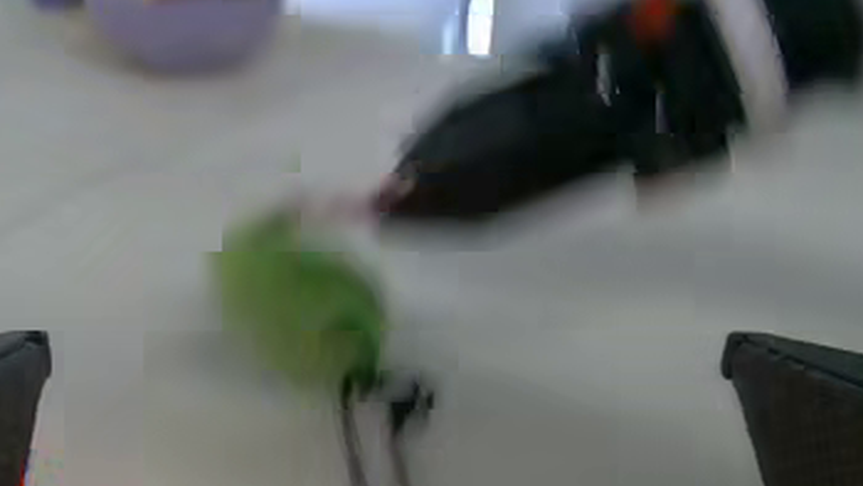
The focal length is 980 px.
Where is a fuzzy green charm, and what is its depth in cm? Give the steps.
Pixel: (297, 297)
Edges: (222, 248), (378, 361)
Span in the image = sqrt((378 - 222)^2 + (361 - 248)^2) = 193 px
True span ≈ 6.1 cm
Distance from the camera = focal length * true span / span in the image = 980 * 6.1 / 193 = 31.0 cm
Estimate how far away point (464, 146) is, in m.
0.273
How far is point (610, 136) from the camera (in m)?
0.258
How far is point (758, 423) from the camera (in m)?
0.097
